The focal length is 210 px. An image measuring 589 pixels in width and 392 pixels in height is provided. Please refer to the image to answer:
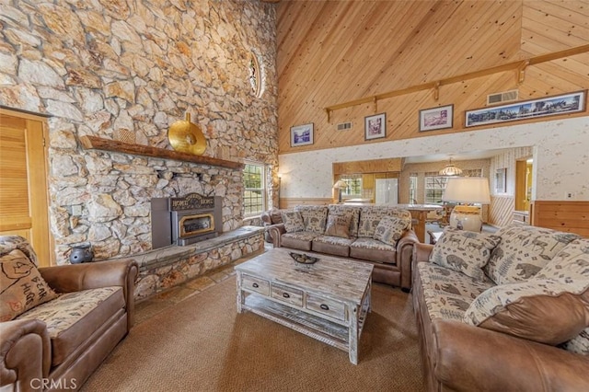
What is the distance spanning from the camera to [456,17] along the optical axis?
4090mm

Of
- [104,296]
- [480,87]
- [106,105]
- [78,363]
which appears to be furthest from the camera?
[480,87]

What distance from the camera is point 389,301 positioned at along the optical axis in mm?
2414

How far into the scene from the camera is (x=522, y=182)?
556cm

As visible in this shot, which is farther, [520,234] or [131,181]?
[131,181]

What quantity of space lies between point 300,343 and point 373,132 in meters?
4.63

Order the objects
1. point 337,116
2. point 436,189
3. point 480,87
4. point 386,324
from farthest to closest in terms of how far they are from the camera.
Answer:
point 436,189 → point 337,116 → point 480,87 → point 386,324

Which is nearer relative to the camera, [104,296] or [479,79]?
[104,296]

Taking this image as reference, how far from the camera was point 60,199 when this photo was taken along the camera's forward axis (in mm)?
2211

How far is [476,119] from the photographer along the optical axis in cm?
407

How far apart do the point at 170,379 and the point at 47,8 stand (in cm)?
359

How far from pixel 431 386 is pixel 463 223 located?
2.24m

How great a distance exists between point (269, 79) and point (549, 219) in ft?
21.2

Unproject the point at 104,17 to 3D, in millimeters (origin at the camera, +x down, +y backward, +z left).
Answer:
(-2094, -2494, 2234)

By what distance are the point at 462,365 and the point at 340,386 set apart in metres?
0.84

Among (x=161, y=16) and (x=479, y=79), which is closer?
(x=161, y=16)

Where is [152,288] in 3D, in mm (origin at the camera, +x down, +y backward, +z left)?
(1128, -2588, 1735)

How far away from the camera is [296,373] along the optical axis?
1.49m

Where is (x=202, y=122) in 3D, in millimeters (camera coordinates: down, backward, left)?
(-1264, -3666, 1598)

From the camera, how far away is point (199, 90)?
3602mm

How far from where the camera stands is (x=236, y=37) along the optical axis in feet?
14.3

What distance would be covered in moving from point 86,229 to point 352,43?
6.04 m

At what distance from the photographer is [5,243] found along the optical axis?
1.51 m
